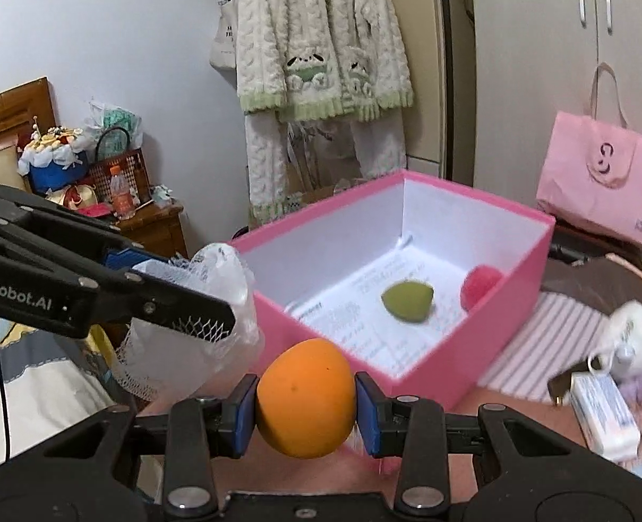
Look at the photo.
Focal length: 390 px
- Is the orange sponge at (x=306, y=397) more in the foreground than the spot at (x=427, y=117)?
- yes
